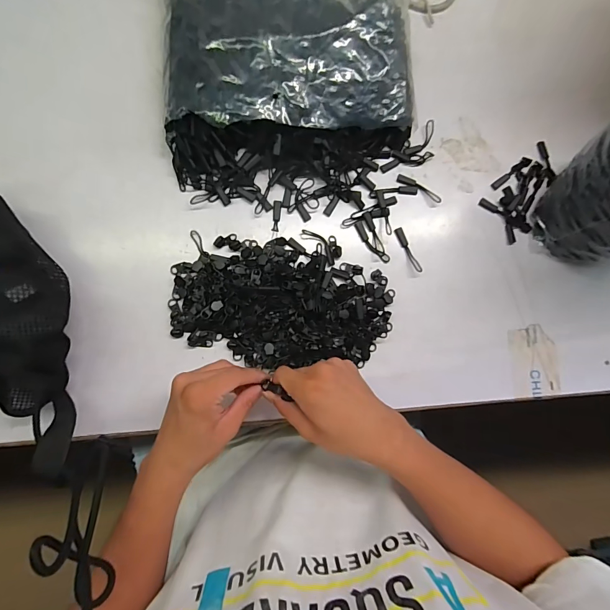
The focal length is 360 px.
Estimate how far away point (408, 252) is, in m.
0.424
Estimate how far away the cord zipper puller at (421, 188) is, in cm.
43.9
